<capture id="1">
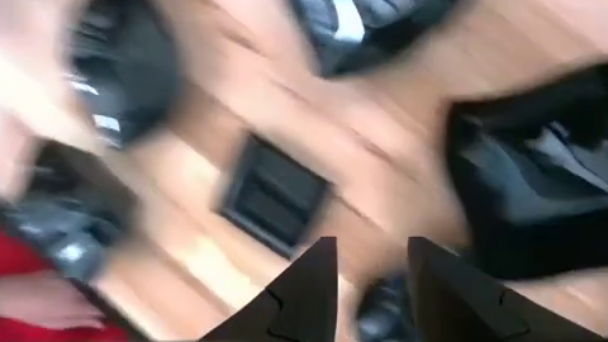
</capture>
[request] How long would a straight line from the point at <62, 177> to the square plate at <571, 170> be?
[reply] 12.3 inches
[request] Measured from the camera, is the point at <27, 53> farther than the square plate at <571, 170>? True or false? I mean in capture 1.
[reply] True
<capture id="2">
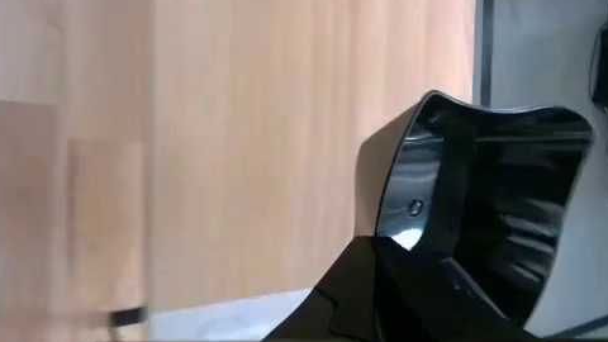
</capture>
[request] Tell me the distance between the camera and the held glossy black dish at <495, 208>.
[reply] 5.7 inches
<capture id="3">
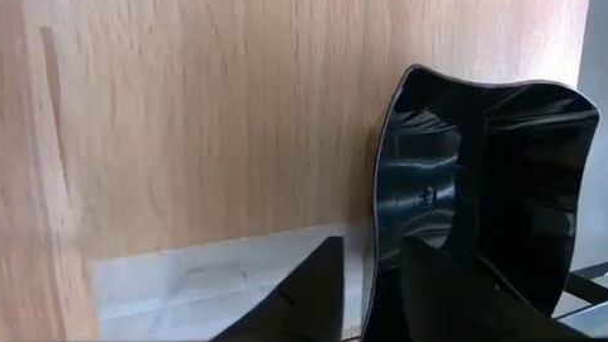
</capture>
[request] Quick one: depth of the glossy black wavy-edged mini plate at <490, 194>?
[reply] 5.7 inches
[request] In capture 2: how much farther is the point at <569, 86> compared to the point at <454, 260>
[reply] 77.0 inches
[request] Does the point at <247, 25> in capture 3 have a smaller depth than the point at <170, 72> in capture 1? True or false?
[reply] True
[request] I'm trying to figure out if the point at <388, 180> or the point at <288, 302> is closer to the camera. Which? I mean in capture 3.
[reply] The point at <288, 302>
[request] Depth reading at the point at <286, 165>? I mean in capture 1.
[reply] 9.5 inches
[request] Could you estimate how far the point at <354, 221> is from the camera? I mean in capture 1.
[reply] 9.5 inches
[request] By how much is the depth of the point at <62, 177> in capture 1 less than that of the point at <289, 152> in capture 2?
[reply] 2.4 inches
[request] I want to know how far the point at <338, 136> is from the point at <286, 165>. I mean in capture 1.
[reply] 1.4 inches
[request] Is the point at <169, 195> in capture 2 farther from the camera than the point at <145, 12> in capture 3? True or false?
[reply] True
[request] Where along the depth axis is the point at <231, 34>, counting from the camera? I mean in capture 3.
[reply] 4.6 inches
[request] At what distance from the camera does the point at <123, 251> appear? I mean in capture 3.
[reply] 4.6 inches
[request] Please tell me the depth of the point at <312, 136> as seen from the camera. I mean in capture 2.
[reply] 14.6 inches
